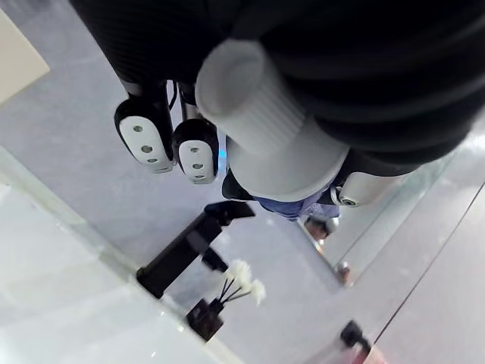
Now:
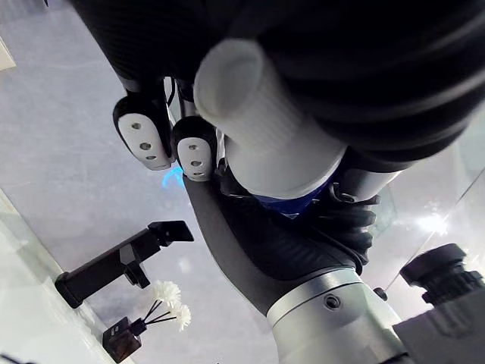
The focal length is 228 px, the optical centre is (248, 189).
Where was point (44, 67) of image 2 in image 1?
[67, 68]
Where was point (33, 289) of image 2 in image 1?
[121, 288]
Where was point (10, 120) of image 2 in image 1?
[51, 131]
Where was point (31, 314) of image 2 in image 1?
[126, 312]
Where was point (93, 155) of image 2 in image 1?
hidden
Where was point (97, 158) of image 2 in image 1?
hidden
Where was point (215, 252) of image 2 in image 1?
moved
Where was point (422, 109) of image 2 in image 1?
on the gripper
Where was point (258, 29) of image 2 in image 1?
on the gripper
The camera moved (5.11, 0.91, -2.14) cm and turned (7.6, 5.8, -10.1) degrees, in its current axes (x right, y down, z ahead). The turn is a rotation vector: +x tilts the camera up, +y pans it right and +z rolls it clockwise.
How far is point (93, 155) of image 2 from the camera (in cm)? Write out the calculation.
Same point in image 1: hidden, so can't triangulate
Depth ≈ 40.5 cm
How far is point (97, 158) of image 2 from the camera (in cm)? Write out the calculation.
Same point in image 1: hidden, so can't triangulate
Depth ≈ 40.8 cm
